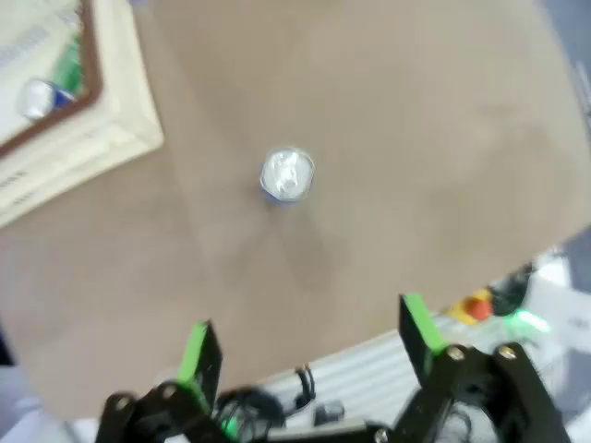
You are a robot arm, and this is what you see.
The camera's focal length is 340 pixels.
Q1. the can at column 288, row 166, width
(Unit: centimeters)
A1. about 4.9 centimeters

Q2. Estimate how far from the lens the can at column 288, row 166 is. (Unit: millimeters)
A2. about 316 millimeters

